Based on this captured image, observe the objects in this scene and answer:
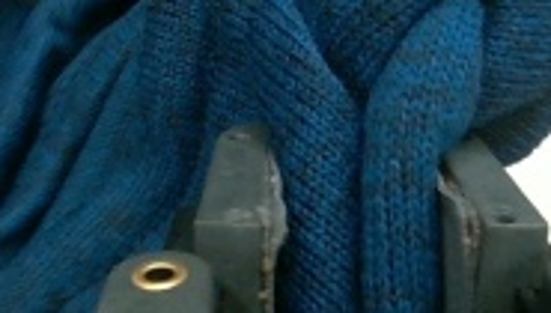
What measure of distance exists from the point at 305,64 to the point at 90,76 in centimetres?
5.5

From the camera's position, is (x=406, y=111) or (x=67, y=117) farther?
(x=67, y=117)

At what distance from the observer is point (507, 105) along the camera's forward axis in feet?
0.30

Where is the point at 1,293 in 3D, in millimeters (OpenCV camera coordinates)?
(-50, 25, 121)

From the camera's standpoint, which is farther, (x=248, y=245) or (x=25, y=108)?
(x=25, y=108)

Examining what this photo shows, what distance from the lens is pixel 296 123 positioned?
8.8cm

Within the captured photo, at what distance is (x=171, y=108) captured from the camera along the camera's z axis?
104mm

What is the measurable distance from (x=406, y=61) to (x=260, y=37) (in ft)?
0.07

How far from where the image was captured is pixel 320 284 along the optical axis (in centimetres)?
8.5

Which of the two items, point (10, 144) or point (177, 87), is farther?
point (10, 144)

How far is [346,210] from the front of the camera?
0.09 m

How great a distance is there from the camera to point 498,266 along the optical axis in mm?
71

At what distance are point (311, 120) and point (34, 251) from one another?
0.215 ft

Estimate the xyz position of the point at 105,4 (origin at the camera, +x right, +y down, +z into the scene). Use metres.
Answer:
(-0.034, -0.031, 0.131)

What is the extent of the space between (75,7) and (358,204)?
78 mm

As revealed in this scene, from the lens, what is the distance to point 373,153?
0.08 metres

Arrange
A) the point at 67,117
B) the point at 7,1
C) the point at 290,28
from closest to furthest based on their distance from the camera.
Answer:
the point at 290,28 < the point at 67,117 < the point at 7,1

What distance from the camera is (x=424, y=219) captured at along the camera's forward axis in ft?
0.27

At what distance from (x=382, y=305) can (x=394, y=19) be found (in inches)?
1.48

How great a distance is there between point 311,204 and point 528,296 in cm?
2.9

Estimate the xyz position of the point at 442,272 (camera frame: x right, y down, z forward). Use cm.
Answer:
(2.1, 1.4, 8.1)

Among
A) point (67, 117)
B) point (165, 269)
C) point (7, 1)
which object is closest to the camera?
point (165, 269)

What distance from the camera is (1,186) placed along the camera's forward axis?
0.451 ft
